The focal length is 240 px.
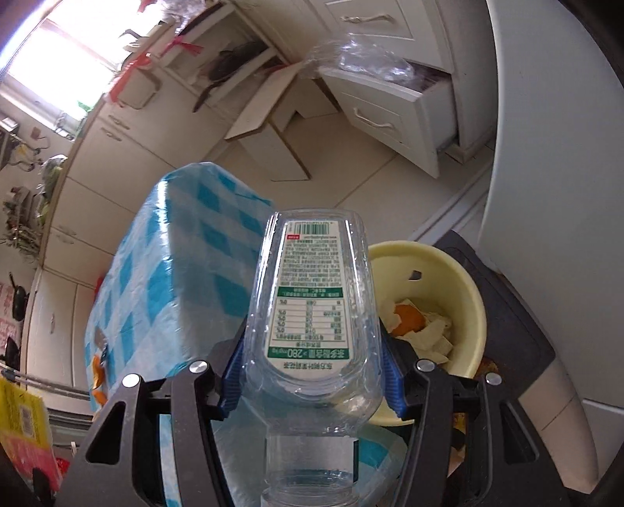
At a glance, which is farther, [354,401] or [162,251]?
[162,251]

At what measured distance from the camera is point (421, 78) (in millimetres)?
294

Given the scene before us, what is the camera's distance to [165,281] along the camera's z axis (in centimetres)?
19.2

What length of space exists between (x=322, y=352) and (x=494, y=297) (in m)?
0.469

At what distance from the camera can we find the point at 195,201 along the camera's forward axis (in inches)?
13.17

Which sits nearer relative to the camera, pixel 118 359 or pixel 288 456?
pixel 288 456

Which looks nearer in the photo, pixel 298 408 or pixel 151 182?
pixel 298 408

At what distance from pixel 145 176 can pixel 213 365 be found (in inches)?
52.53

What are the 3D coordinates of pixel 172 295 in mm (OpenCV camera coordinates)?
(-121, 29, 181)

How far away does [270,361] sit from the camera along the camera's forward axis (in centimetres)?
8.3

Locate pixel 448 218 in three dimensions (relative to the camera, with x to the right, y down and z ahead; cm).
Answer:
(31.8, -10.0, 49.1)

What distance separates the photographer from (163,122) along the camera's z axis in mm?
840

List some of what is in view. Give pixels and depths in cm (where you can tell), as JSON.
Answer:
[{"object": "yellow trash bin", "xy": [464, 281], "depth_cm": 22.0}, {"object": "small wooden stool", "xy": [269, 133], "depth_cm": 59.2}, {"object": "clear plastic bottle", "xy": [314, 308]}]

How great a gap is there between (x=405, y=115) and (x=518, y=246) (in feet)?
0.935

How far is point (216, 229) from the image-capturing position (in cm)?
34.3

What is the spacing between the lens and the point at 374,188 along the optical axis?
0.620 m

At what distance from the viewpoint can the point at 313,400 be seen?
0.076 m

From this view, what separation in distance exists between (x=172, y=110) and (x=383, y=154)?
3.174 ft
